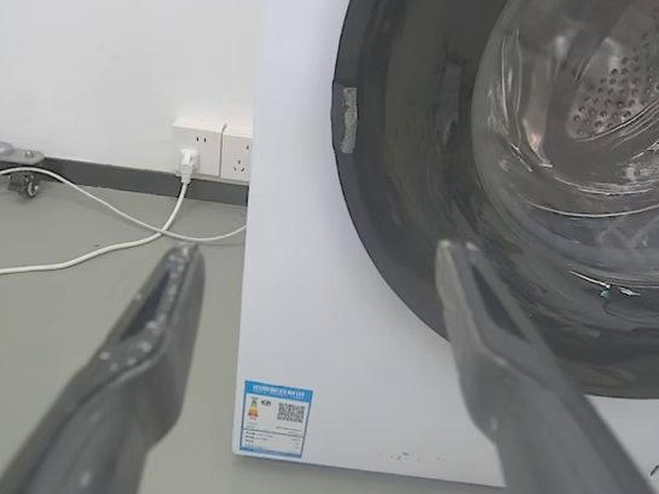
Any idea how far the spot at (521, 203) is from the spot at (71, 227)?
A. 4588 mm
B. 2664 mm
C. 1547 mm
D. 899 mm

D. 899 mm

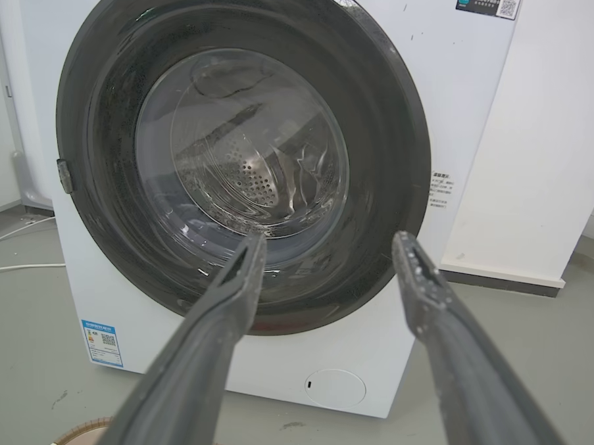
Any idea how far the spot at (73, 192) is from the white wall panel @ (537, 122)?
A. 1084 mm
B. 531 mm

A. 1084 mm

